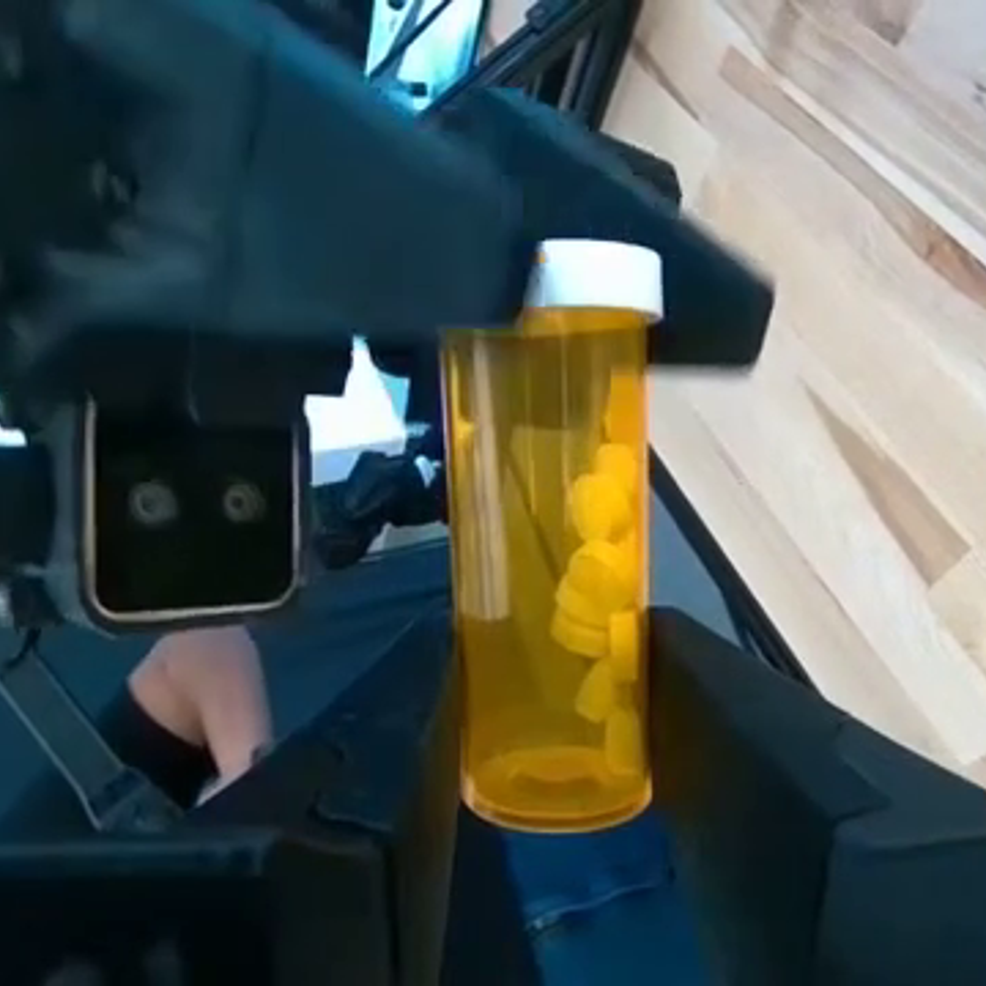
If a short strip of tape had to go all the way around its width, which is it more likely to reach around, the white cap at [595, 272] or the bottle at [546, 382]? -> the white cap
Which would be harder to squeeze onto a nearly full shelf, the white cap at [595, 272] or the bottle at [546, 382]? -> the bottle
